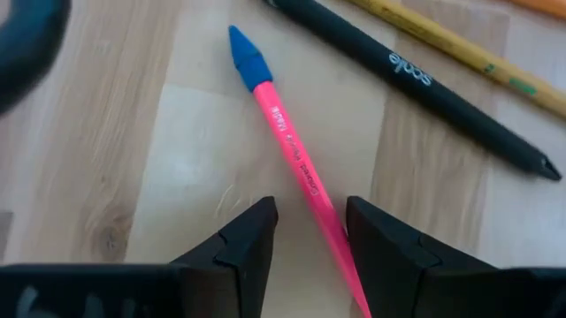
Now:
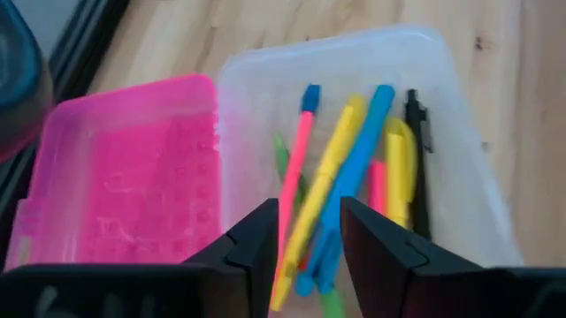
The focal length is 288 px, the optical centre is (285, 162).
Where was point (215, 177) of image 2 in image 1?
out of view
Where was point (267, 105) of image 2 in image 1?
out of view
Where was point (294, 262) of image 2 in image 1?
out of view
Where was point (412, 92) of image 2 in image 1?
out of view
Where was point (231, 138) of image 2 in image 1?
out of view
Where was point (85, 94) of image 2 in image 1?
out of view
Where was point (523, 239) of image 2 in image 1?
out of view
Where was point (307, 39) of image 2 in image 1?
out of view
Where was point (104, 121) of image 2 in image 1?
out of view
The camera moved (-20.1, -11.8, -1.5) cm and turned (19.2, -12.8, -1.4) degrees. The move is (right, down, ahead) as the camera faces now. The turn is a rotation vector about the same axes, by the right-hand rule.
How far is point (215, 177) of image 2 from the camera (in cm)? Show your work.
Match in image 1: out of view, so can't triangulate
Depth ≈ 19.3 cm
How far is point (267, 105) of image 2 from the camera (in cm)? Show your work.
Match in image 1: out of view, so can't triangulate
Depth ≈ 19.5 cm
